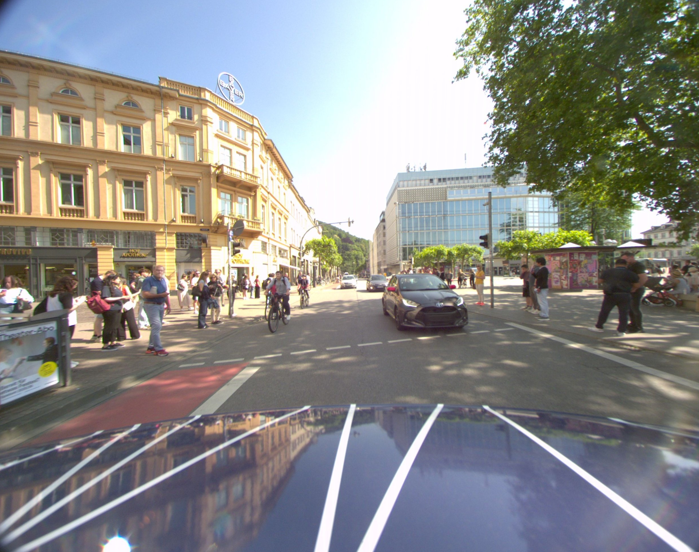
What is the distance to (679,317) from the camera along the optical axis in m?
7.84

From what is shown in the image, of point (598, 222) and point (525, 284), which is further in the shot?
point (598, 222)

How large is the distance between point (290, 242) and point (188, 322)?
28.9m

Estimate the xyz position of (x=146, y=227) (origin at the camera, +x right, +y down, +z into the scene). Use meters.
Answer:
(-15.32, -3.63, 19.77)

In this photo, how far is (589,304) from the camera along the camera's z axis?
10784 millimetres

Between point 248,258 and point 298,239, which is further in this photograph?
point 298,239

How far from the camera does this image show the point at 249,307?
44.9 ft

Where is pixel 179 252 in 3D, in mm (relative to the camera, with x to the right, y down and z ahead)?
(-13399, -1805, 20584)

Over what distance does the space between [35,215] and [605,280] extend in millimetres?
29109

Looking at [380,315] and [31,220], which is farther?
[31,220]

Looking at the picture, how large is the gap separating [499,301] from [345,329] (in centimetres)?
876

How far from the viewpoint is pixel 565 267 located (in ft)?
55.6

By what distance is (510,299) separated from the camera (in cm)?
1323

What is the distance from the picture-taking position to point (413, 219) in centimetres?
7345

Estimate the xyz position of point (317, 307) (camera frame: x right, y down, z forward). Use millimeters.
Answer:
(-1676, 1652, 13479)

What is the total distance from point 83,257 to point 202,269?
727 centimetres

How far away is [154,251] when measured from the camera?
783 inches

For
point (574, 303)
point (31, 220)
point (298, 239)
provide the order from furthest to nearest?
point (298, 239) → point (31, 220) → point (574, 303)

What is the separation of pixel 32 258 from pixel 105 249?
3.80 m

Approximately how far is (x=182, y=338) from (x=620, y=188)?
17729mm

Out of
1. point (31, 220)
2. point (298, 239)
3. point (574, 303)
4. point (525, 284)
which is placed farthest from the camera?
point (298, 239)

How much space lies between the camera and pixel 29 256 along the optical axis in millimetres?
17351

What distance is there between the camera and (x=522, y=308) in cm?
1033
